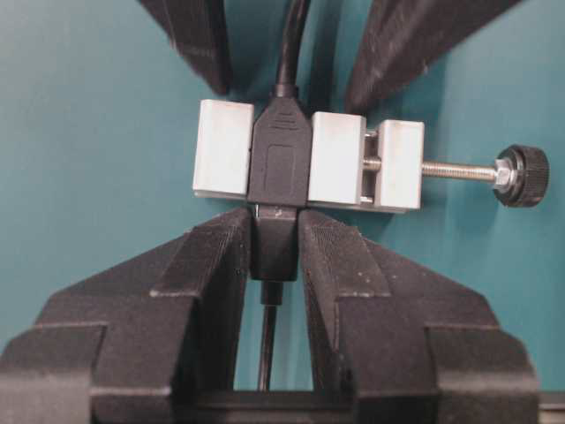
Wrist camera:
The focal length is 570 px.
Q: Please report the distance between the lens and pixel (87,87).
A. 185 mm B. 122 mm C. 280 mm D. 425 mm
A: A. 185 mm
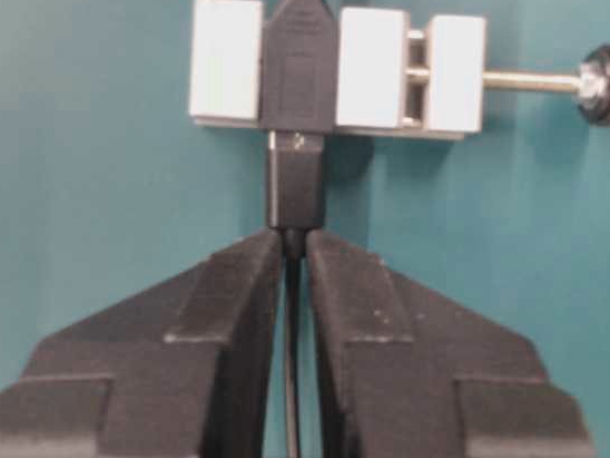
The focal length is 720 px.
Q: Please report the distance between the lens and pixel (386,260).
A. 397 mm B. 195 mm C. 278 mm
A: B. 195 mm
